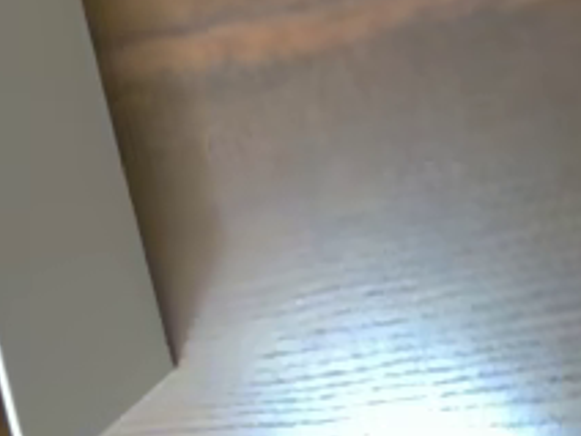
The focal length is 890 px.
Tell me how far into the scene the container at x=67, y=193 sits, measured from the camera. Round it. Roughly 0.33 m from the viewpoint.
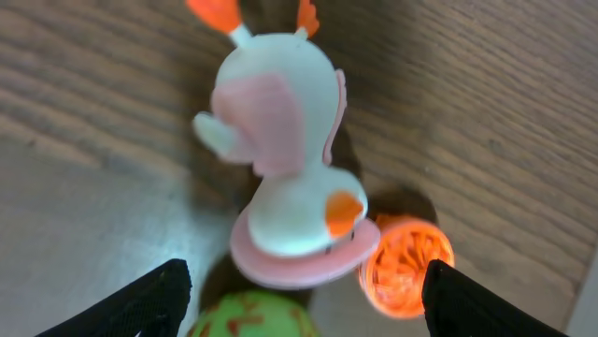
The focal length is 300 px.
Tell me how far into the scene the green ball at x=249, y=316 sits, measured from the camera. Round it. Roughly 0.13 m from the viewpoint.
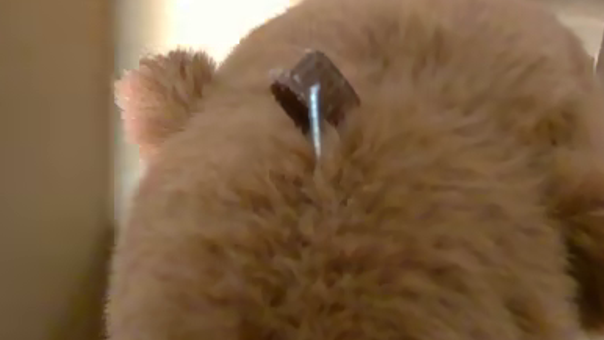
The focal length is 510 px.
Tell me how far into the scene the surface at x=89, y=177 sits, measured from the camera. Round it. Roughly 0.20 m from the viewpoint.
